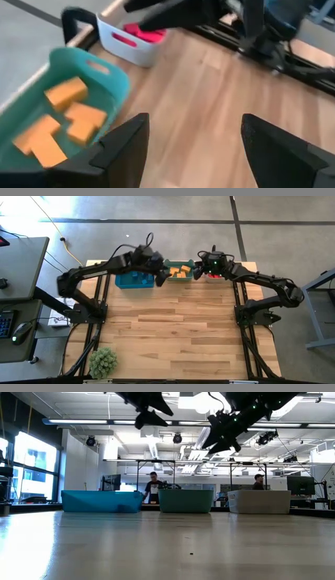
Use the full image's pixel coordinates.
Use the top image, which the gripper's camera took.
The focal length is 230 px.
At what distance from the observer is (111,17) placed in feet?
1.677

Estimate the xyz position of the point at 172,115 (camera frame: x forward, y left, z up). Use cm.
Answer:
(44.0, -1.1, -4.2)

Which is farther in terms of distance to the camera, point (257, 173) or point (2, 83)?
point (2, 83)

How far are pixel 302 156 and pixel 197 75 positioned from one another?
454 mm

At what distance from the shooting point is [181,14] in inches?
10.12

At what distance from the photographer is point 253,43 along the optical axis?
572 mm

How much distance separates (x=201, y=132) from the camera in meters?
0.433

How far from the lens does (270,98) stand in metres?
0.521

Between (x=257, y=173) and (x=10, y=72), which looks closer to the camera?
(x=257, y=173)

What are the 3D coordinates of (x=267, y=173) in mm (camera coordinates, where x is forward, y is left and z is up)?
(84, -37, -30)

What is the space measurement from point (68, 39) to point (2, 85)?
1015 mm

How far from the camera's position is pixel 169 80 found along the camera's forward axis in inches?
19.23

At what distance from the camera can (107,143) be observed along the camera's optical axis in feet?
0.242

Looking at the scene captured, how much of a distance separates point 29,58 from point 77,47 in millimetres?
1175

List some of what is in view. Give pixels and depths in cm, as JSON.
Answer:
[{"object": "white bin", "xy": [125, 43], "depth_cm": 45.2}]

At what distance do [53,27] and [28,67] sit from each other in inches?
15.15

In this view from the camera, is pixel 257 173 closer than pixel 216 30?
Yes

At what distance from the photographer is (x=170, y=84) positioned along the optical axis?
1.582ft
